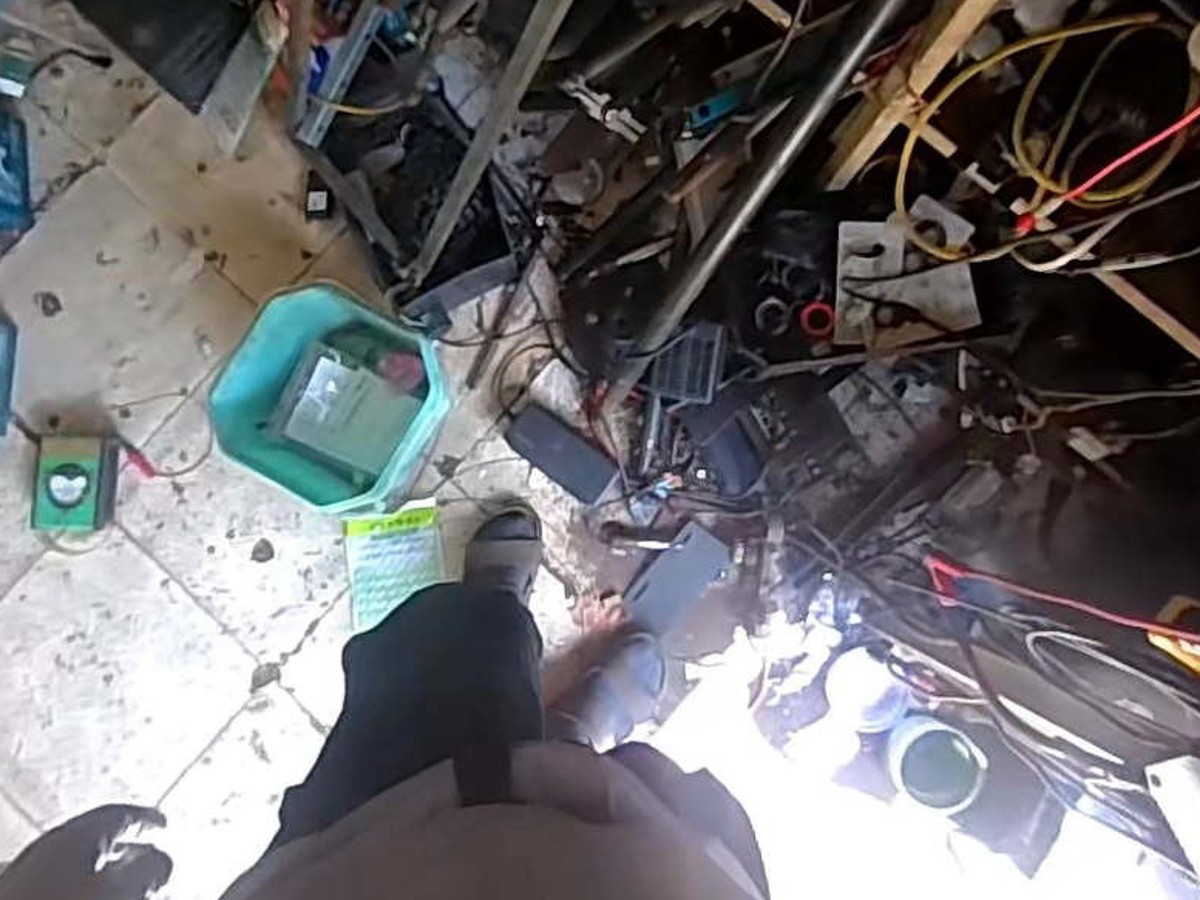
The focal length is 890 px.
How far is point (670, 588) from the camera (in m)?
1.35
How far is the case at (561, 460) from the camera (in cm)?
138.5
